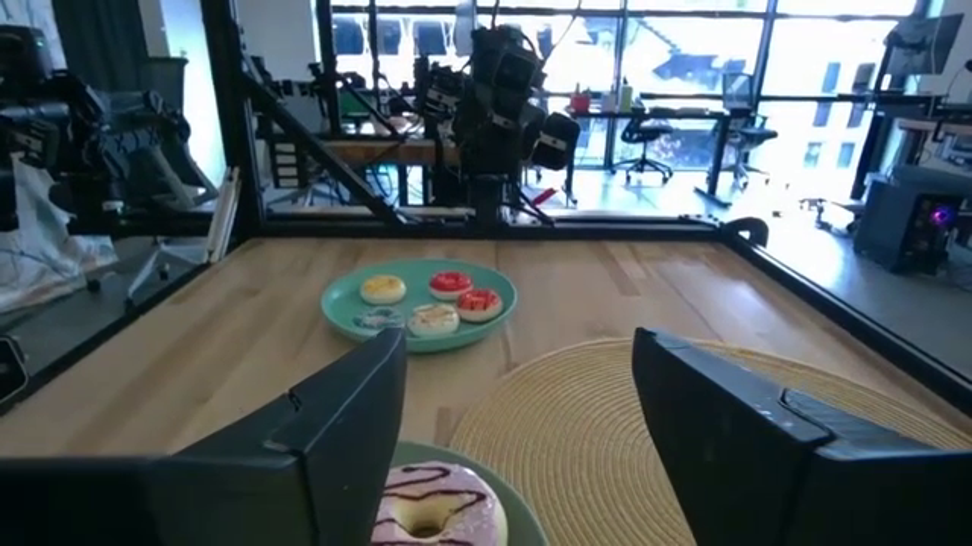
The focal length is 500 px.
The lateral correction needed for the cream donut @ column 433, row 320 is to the left.
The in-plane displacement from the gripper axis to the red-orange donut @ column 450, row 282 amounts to 5 centimeters left and 14 centimeters down.
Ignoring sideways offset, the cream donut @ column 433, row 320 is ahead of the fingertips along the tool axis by 32 centimeters.
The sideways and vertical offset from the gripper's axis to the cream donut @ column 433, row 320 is 6 centimeters left and 15 centimeters down.
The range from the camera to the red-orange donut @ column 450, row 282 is 54 centimeters.
